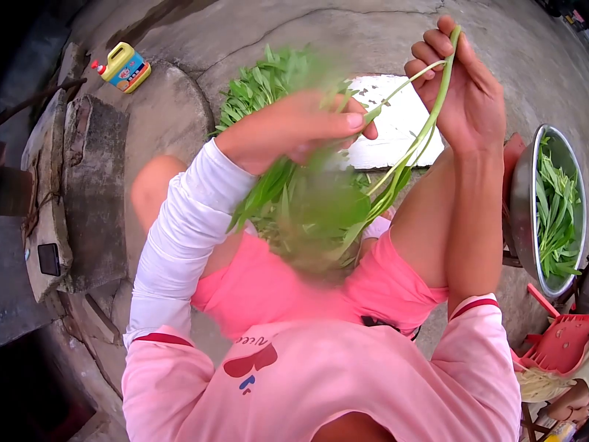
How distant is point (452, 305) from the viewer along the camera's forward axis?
9.81 inches

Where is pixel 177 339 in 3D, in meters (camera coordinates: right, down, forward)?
(-0.124, 0.119, 0.185)

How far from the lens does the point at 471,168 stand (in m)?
0.164

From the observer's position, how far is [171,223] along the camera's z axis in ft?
0.637

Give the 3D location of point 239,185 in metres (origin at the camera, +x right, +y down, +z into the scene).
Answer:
(-0.053, -0.034, 0.210)

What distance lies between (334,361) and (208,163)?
23.8 centimetres

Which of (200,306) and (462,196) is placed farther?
(200,306)

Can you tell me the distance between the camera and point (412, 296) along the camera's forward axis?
12.30 inches

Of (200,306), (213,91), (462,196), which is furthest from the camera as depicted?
(213,91)

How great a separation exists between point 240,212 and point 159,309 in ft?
0.456

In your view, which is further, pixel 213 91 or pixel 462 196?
pixel 213 91

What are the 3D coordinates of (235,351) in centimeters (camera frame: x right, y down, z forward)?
(-8.2, 17.2, 25.6)

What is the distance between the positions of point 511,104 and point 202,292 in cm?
121.0

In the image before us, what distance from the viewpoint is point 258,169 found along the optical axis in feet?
0.673

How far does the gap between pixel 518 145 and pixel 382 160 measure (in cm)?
40.0

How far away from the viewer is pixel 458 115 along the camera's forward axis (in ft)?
0.477

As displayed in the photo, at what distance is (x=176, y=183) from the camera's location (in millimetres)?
186

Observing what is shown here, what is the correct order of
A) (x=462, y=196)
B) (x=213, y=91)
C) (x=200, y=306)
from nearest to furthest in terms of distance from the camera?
1. (x=462, y=196)
2. (x=200, y=306)
3. (x=213, y=91)

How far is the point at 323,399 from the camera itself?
160 mm

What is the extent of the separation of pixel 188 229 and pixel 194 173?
0.053 meters

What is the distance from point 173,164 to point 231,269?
17.0cm

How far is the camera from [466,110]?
13.7 centimetres
